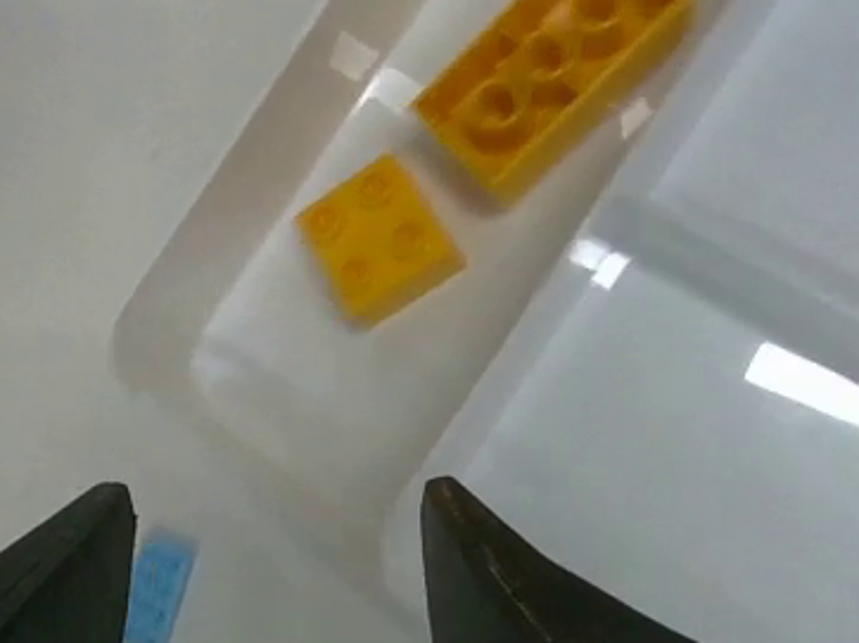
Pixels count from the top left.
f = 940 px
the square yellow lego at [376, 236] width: 3.1 cm
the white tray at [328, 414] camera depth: 25.4 cm
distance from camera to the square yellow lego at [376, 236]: 23.5 cm
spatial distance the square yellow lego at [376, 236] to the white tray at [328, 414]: 5.0 cm
